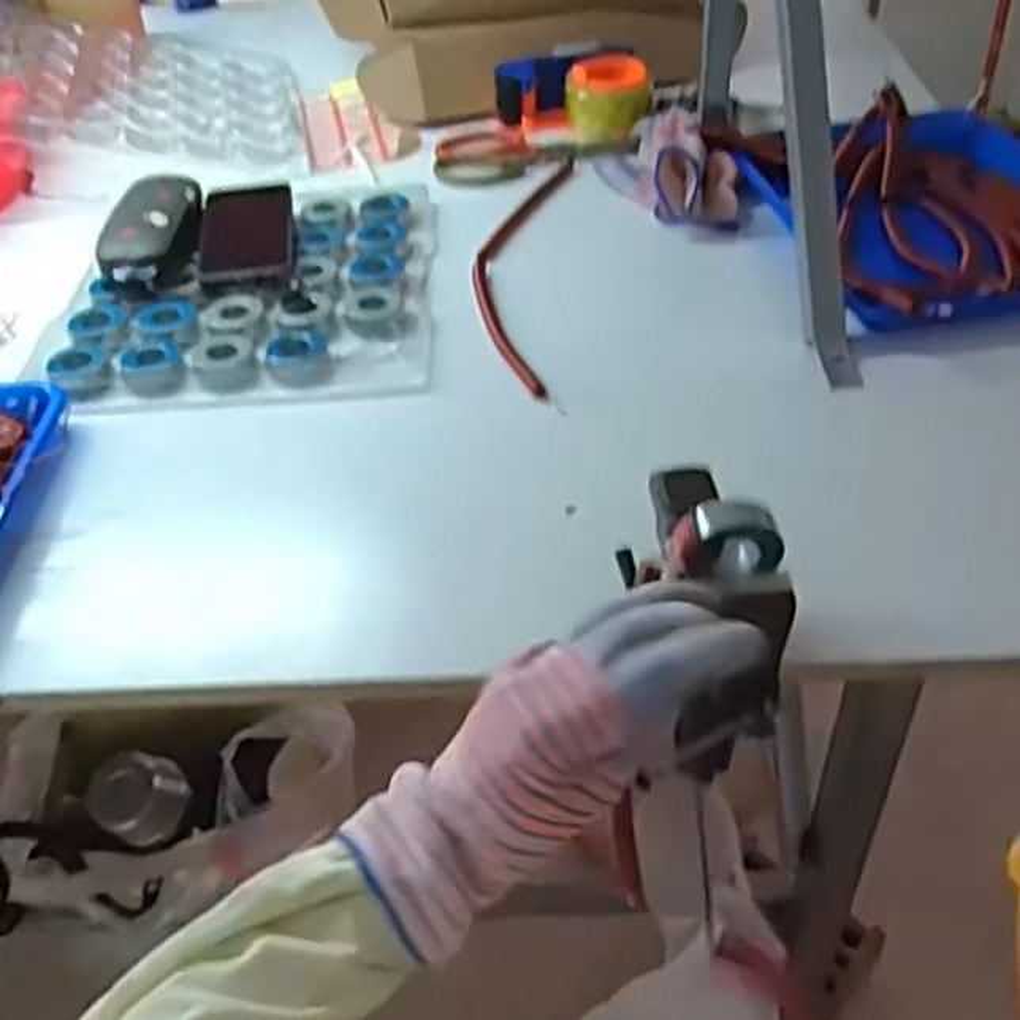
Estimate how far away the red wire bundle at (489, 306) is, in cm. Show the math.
Edge pixels: (567, 159), (540, 401)
Actual size ≈ 20.3 cm
Size in the image = √((567 − 540)² + (401 − 159)²) = 244 px
Focal length ≈ 1060 px
Depth = focal length × actual size / size in the image = 1060 × 20.3 / 244 = 88.2 cm
